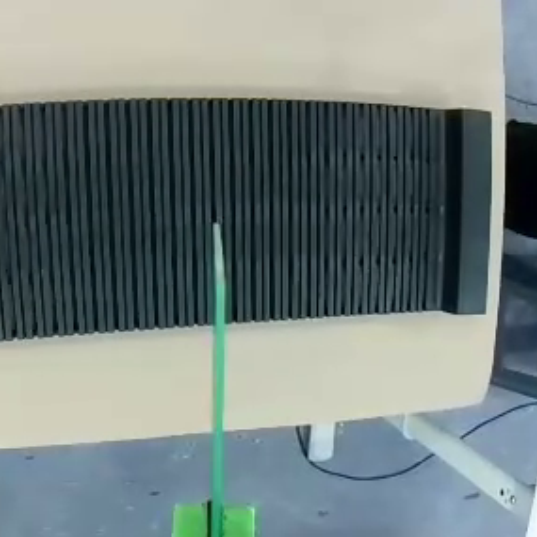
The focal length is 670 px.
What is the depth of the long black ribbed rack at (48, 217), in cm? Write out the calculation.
True span ~ 17.6 cm
Edge pixels: (185, 101), (200, 324)
Span in pixels = sqrt((200 - 185)**2 + (324 - 101)**2) = 224 px
Distance = focal length * true span / span in pixels = 670 * 17.6 / 224 = 52.6 cm
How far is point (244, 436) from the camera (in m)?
1.63
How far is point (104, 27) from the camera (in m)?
0.48
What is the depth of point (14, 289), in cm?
49.4
